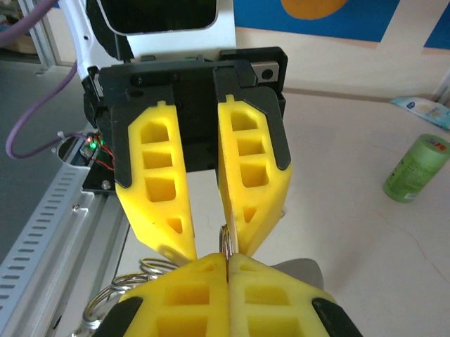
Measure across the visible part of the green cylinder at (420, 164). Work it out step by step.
Real size ≈ 11.5 cm
Endpoints: (394, 200), (440, 138)
Apparent size = √((440 - 394)² + (200 - 138)²) = 77 px
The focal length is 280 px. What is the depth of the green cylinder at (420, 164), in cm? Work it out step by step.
Distance = focal length · real size / apparent size = 280 · 11.5 / 77 = 41.8 cm
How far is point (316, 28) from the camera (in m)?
0.627
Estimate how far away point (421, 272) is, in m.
0.363
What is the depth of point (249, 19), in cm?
61.2
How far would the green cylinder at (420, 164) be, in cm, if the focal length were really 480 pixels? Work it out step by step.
Distance = focal length · real size / apparent size = 480 · 11.5 / 77 = 71.7 cm
